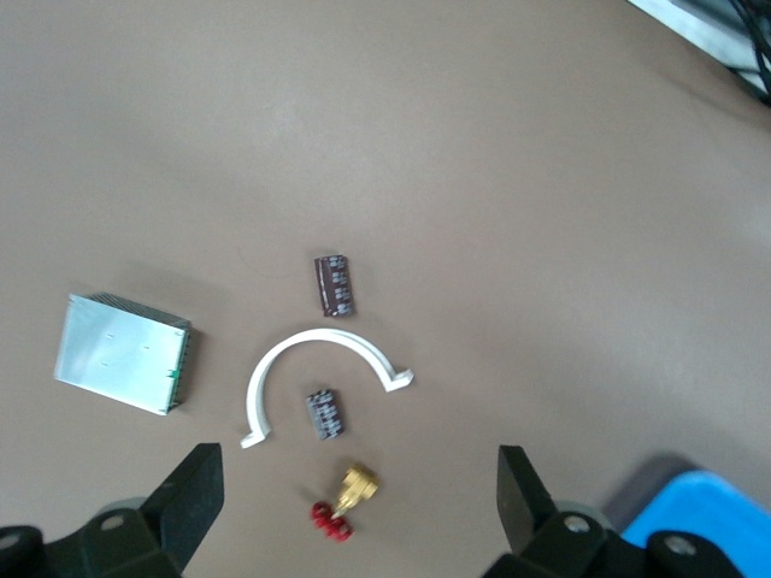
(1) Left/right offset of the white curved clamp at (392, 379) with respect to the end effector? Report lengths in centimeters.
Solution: Right by 1.3 centimeters
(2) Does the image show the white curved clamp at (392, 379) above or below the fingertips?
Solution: Above
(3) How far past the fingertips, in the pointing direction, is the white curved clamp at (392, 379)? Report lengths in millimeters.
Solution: ~316 millimeters
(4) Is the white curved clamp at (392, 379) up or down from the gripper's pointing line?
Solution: Down
